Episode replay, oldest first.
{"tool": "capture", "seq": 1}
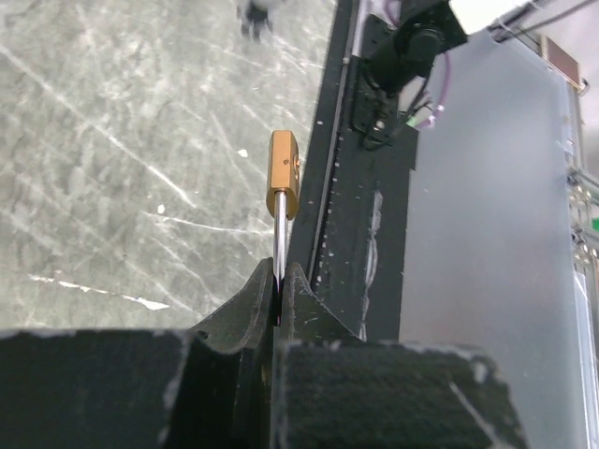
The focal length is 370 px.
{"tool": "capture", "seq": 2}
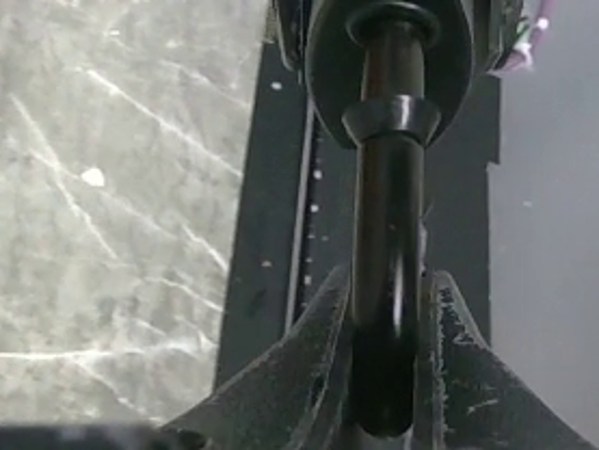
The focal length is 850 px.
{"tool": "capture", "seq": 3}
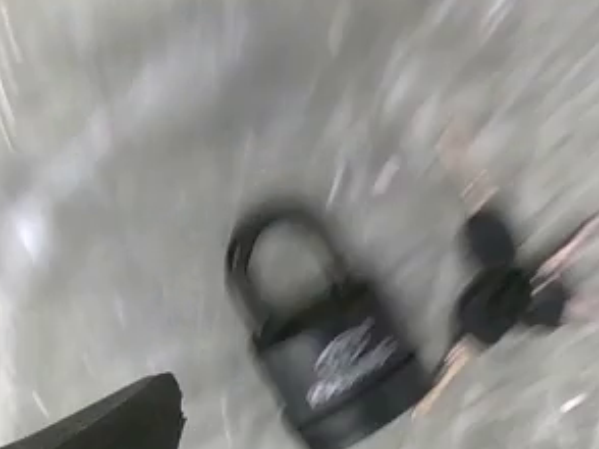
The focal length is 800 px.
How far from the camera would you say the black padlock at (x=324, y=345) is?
28.0 cm
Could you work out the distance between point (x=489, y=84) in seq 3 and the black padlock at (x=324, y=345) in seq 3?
11.9 cm
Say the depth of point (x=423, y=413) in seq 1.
3.0 cm
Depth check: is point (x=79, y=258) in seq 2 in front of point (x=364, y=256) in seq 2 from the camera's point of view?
No
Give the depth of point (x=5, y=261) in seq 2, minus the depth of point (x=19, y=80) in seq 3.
13.7 cm
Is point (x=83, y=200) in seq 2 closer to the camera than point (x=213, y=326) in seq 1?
No
